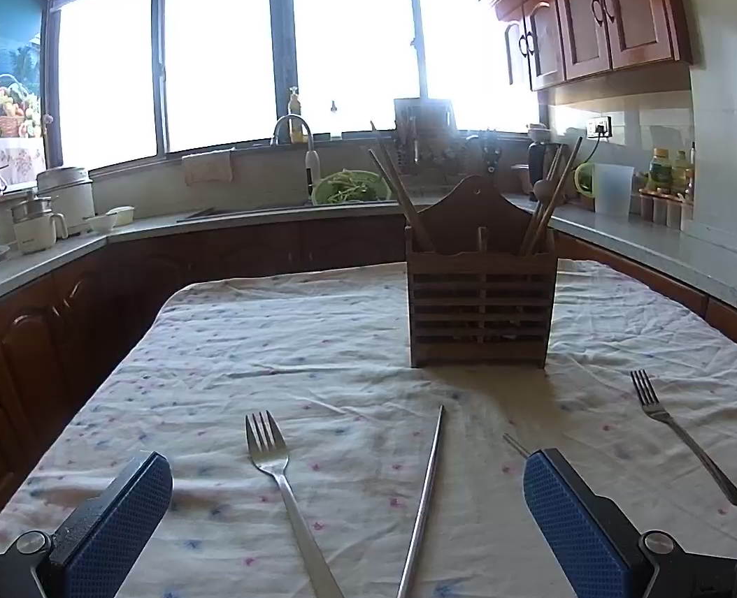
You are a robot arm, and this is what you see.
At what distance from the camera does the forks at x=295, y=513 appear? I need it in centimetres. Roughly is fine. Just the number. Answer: 24
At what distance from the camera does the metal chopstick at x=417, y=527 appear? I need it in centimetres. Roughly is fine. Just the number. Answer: 22
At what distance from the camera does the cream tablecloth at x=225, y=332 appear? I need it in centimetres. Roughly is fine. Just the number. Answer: 53
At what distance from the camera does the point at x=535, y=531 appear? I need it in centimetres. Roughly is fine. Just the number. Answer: 21
